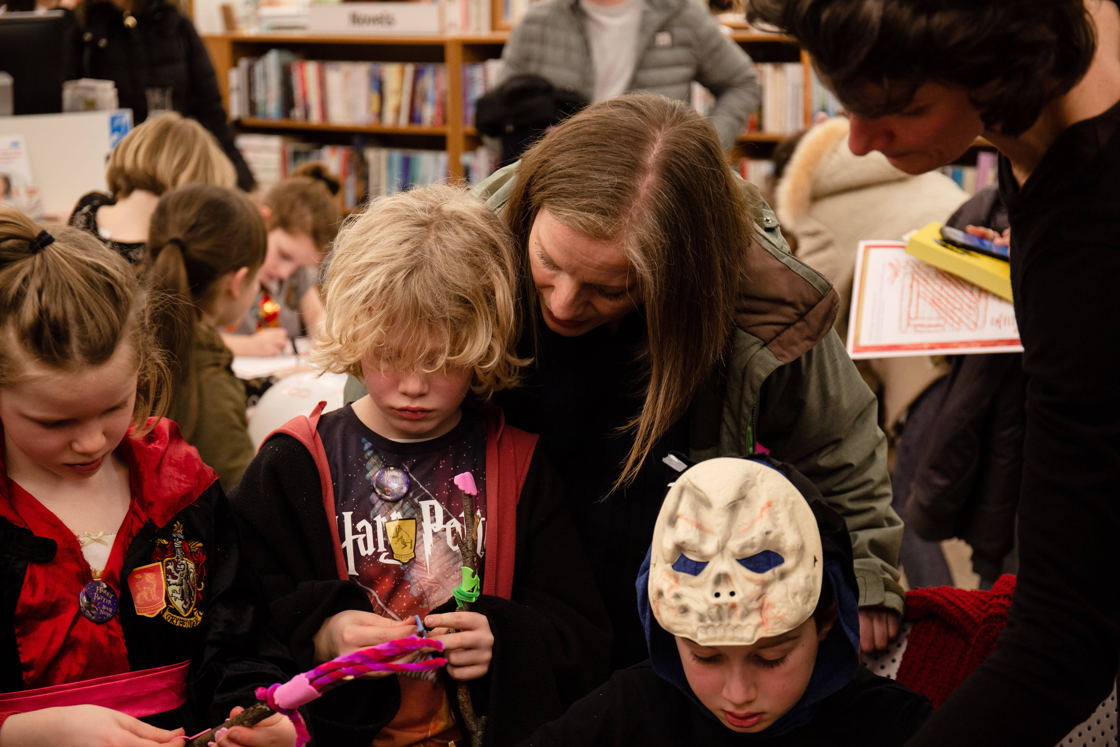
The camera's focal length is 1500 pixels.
Q: How far is the smartphone in hand seen at (975, 243) away from pixel (675, 201)?
A: 0.74 metres
Q: How far is pixel (843, 389) away from the white skull mask seen at (734, 554)?
A: 0.36 metres
Q: How far is pixel (16, 526) away from pixel (845, 231)?
A: 1.65 metres
Q: Guess how far pixel (843, 389) is from the lens.
A: 1.77 metres
